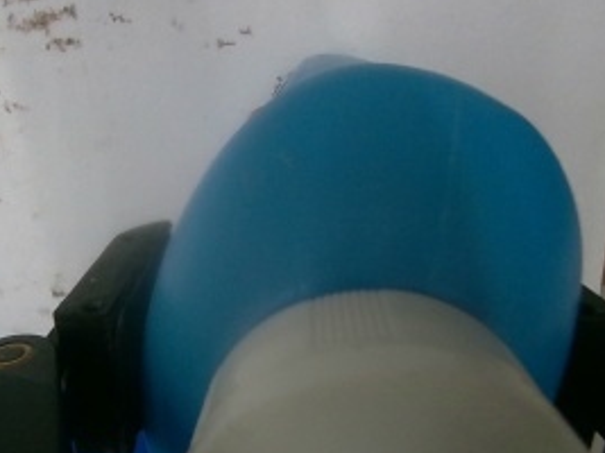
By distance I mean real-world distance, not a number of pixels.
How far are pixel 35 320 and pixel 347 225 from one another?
21.4 centimetres

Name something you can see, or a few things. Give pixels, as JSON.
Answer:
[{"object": "white cap", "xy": [370, 404]}]

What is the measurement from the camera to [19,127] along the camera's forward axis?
7.87 inches

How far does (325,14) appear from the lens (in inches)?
7.46

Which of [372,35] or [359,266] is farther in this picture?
[372,35]

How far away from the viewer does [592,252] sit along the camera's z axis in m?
0.222

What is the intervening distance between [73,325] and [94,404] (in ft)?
0.044

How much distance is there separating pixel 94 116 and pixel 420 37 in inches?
5.32

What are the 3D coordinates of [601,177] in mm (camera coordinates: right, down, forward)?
(123, -20, 213)

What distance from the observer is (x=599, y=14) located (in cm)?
19.2

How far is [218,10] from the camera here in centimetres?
18.8

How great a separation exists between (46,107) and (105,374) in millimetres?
162

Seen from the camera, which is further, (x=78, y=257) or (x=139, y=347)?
(x=78, y=257)

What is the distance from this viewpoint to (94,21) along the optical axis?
0.617 feet

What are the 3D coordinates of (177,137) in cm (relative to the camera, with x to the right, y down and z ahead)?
(-5.2, -3.8, 20.3)

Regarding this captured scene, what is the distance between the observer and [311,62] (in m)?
0.193

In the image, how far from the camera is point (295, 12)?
0.620 feet
